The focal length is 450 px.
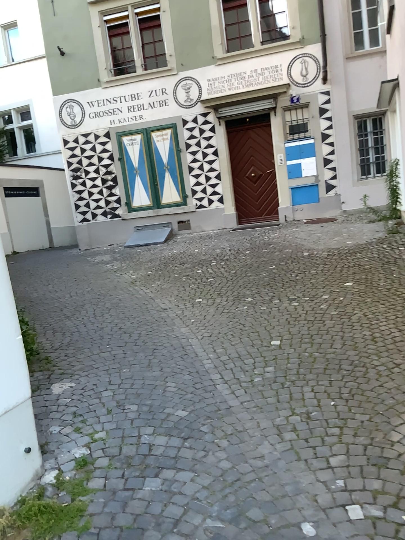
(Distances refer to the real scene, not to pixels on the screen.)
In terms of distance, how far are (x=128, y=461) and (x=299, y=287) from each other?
3028 mm

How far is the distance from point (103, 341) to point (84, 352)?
0.88 feet

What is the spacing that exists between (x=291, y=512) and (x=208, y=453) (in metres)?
0.56

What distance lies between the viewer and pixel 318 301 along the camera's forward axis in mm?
4254

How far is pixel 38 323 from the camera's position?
186 inches

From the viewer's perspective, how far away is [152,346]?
12.5 feet

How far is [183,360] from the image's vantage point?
136 inches

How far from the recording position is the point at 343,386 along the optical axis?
2.71 metres

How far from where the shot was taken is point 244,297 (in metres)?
4.82

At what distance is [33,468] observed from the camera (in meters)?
2.03

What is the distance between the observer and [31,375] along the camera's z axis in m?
3.28

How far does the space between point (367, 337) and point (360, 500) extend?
1.67m

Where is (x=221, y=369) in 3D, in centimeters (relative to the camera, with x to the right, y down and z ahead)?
(14, 76, 324)

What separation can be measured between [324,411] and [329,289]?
7.25 ft

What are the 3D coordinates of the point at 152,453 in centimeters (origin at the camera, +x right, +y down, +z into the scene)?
(-25, 95, 226)

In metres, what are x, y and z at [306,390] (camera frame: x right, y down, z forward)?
(0.64, 0.77, 2.75)

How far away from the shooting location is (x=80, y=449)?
2.32 m

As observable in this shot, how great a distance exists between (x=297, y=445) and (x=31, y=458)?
4.14 feet
